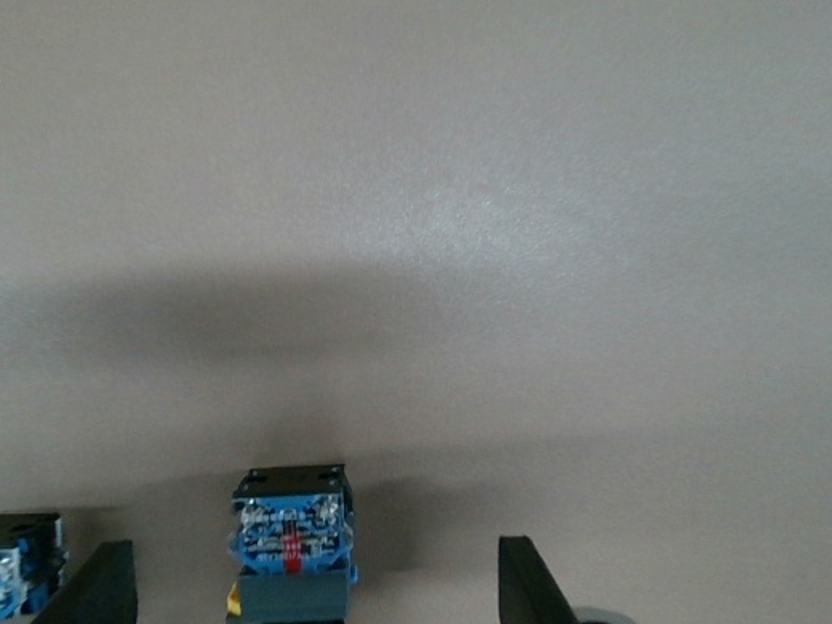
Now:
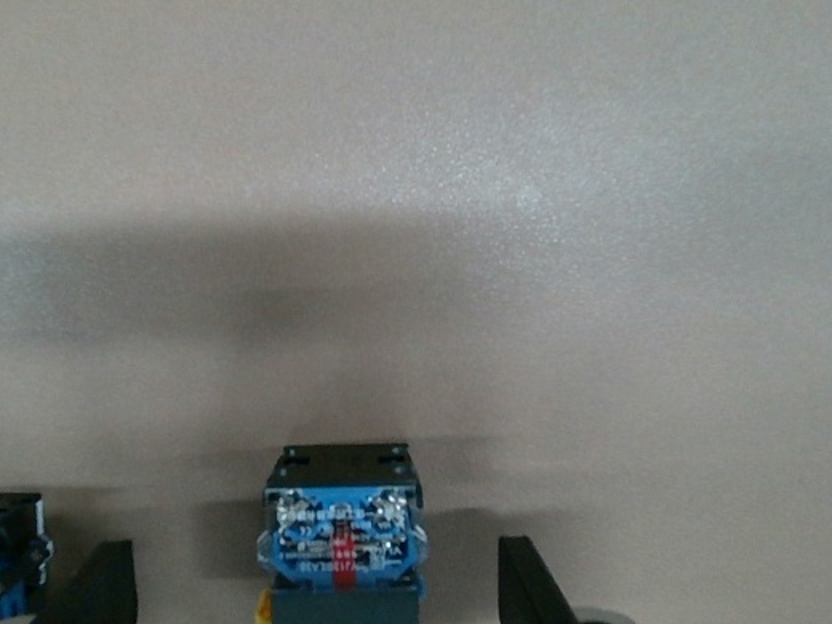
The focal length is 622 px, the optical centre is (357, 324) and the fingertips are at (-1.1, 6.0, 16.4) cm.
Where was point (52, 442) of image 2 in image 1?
[68, 469]
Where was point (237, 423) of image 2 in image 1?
[213, 448]
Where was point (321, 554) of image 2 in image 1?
[274, 547]
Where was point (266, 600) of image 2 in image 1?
[236, 585]
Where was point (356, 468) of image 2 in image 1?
[301, 482]
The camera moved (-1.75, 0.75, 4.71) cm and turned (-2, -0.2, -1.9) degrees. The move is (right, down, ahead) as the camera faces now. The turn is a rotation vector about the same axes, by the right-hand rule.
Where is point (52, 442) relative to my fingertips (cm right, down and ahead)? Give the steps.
Match in image 1: (68, 469)
Lens distortion: small
Without the rotation = (68, 469) rotated by (2, 0.2, 1.9) degrees = (68, 437)
Disparity in x = 68 - 52 = 16 px
Pixels from centre = 68 - 357 = -289 px
Depth = (focal length × move right - pixels from centre × move ahead) / disparity = (622 × (-1.75) - (-289) × 4.71) / 16 = (-1088.5 - (-1361.19)) / 16 = 272.69 / 16 = 17.0 cm
Right of the camera = (x - centre x) × depth / focal length = (52 - 357) × 17.0 / 622 = -8.3 cm
Down from the camera = (y - centre y) × depth / focal length = (442 - 324) × 17.0 / 622 = 3.2 cm
From the fingertips = (right, down, depth) - fingertips = (-8.3, 3.2, 17.0) - (-1.1, 6.0, 16.4) = (-7.2, -2.8, 0.6) cm
If I closed now, would that point be between the fingertips? no
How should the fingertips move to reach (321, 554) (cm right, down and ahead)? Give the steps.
Match in image 1: (274, 547)
Lens distortion: small
Without the rotation = (274, 547) rotated by (2, 0.2, 1.9) degrees = (270, 520)
Disparity in x = 270 - 321 = -51 px
Pixels from centre = 270 - 357 = -87 px
Depth = (focal length × move right - pixels from centre × move ahead) / disparity = (622 × (-1.75) - (-87) × 4.71) / (-51) = (-1088.5 - (-409.77)) / (-51) = -678.73 / (-51) = 13.3 cm
Right of the camera = (x - centre x) × depth / focal length = (321 - 357) × 13.3 / 622 = -0.8 cm
Down from the camera = (y - centre y) × depth / focal length = (554 - 324) × 13.3 / 622 = 4.9 cm
From the fingertips = (right, down, depth) - fingertips = (-0.8, 4.9, 13.3) - (-1.1, 6.0, 16.4) = (0.3, -1.1, -3.1) cm
If I closed now, would that point be between the fingertips? maybe
